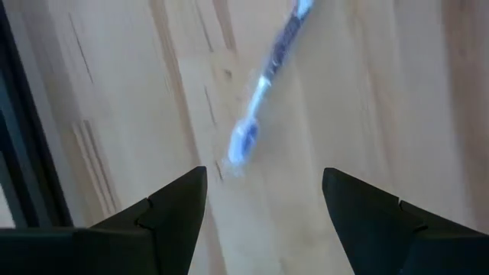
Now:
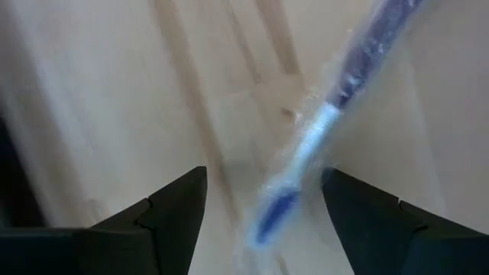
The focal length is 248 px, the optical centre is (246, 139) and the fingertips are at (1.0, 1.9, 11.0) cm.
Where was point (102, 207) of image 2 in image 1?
[94, 125]
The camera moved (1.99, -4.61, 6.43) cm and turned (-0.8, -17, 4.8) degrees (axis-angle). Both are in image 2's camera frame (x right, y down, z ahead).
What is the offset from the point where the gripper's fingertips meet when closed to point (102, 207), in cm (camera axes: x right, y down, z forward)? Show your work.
Same point in image 1: (94, 125)
Lens distortion: small
Without the rotation = (94, 125) rotated by (0.8, 17, -4.8) degrees = (181, 132)
Parallax in x = 181 - 102 = 79 px
Pixels from centre = 181 - 246 = -65 px
Depth = (focal length * move right - pixels from centre * move ahead) / parallax = (248 * 1.99 - (-65) * 6.43) / 79 = (493.52 - (-417.95)) / 79 = 911.47 / 79 = 11.5 cm
Right of the camera = (x - centre x) * depth / focal length = (102 - 246) * 11.5 / 248 = -6.7 cm
Down from the camera = (y - centre y) * depth / focal length = (207 - 139) * 11.5 / 248 = 3.2 cm
From the fingertips = (right, down, depth) - fingertips = (-6.7, 3.2, 11.5) - (1.0, 1.9, 11.0) = (-7.7, 1.3, 0.5) cm
Is that point where the fingertips would close? no
